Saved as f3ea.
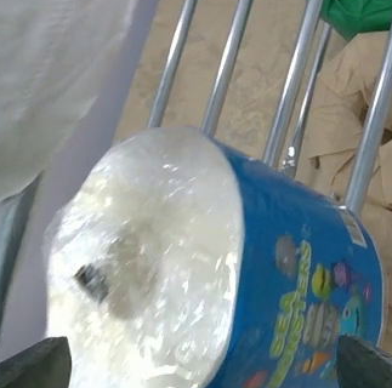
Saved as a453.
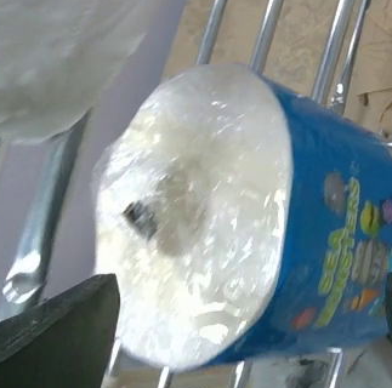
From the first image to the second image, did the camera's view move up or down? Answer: down
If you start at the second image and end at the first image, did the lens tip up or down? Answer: up
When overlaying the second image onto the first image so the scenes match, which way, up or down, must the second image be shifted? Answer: down
